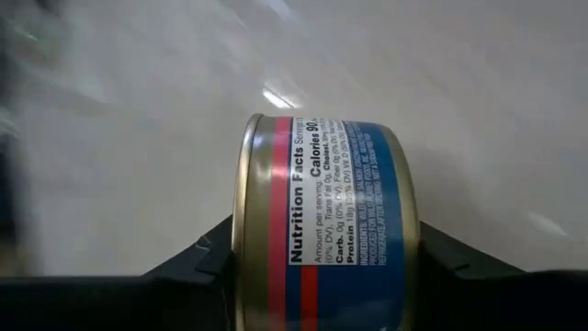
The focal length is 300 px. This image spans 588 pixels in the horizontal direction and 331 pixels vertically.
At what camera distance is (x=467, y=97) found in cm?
15.7

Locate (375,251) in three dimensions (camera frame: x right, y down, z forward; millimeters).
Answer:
(19, 20, 71)

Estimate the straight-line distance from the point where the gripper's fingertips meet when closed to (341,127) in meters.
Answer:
0.035

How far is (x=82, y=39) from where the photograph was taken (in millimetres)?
407

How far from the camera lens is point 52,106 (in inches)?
16.20

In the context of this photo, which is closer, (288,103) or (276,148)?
(276,148)

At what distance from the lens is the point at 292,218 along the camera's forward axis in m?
0.073

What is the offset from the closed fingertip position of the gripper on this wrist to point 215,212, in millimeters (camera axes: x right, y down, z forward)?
(-69, 17, 117)

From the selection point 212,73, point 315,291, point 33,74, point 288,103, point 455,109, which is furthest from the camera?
point 33,74

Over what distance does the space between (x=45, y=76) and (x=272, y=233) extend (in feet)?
1.785

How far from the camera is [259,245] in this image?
7.1cm

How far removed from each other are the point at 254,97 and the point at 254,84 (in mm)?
11

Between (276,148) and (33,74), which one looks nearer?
(276,148)

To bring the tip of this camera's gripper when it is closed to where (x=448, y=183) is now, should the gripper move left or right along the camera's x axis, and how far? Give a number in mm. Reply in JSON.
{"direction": "right", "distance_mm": 69}

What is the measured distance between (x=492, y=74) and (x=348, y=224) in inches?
5.30

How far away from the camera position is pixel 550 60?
5.58 inches

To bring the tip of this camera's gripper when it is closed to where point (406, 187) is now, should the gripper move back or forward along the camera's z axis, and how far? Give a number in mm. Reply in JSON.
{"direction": "back", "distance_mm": 30}

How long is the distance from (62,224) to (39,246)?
51 mm

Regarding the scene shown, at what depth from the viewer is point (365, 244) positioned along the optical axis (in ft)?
0.234

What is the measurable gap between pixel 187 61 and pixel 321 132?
23.6cm

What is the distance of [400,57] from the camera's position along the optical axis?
0.585 ft

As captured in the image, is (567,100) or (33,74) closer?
(567,100)

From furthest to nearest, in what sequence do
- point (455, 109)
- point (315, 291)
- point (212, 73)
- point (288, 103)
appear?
point (212, 73) → point (288, 103) → point (455, 109) → point (315, 291)

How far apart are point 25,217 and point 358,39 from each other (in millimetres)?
456

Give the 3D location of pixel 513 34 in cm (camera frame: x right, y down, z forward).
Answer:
(11.2, -6.7, 15.2)

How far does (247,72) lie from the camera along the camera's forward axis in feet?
0.780

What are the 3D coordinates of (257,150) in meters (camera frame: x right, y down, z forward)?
(-0.010, -0.004, 0.081)
